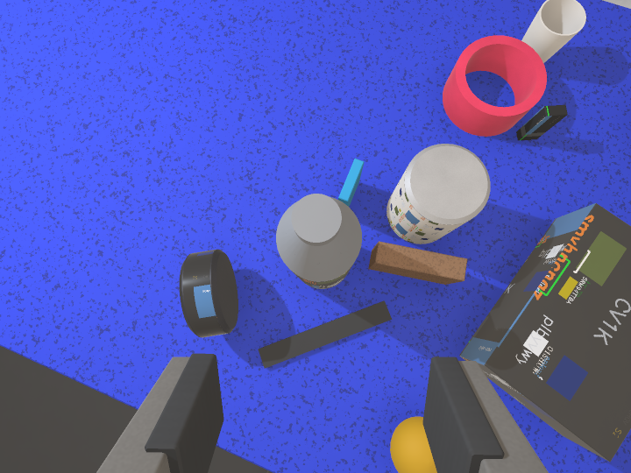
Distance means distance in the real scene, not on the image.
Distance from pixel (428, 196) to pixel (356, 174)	3 inches
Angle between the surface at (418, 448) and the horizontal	30 degrees
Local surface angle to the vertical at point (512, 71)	0 degrees
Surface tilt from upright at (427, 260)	90 degrees
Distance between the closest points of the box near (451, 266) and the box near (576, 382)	2 inches
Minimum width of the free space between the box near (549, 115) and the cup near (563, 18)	3 inches
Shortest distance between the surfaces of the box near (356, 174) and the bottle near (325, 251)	1 inch
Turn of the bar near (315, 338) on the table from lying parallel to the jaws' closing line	21 degrees
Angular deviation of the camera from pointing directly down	11 degrees
